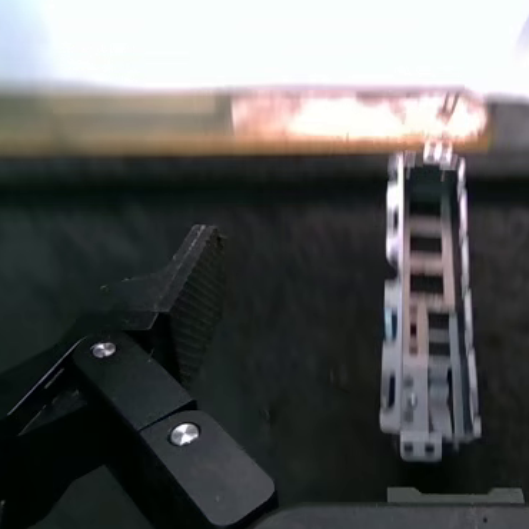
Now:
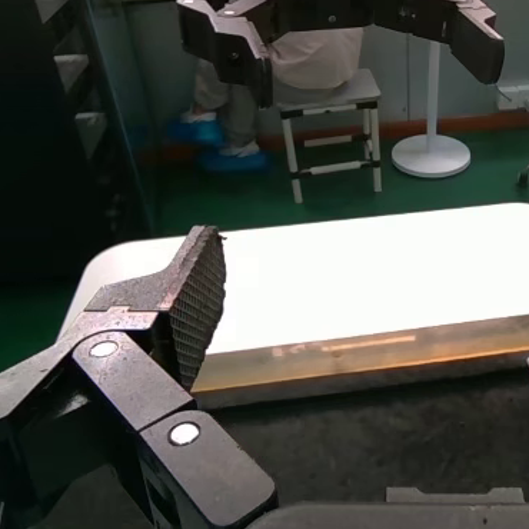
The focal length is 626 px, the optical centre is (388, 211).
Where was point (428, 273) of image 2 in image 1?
[290, 14]
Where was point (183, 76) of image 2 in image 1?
out of view
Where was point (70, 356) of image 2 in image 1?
on the gripper
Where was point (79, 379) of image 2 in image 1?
on the gripper
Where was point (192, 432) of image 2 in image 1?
on the gripper
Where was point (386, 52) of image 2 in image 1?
out of view
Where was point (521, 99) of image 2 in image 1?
out of view
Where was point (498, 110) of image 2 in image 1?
out of view
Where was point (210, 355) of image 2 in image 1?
out of view
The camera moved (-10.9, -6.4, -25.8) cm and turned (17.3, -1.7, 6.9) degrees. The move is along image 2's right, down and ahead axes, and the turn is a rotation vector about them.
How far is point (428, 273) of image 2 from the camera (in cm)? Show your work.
Match in image 1: (290, 14)
Lens distortion: small
With the camera's turn undone = (290, 14) rotated by (-17.3, 1.7, -6.9) degrees = (302, 220)
Parallax in x = 302 − 428 = -126 px
Pixels from centre = 302 − 388 = -86 px
Depth = (focal length × move right − pixels from centre × move ahead) / parallax = (626 × (-10.9) − (-86) × (-25.8)) / (-126) = (-6823.4 − 2218.8) / (-126) = -9042.2 / (-126) = 71.8 cm
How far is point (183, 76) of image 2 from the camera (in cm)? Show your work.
Match in image 1: out of view, so can't triangulate
Estimated depth ≈ 250.6 cm
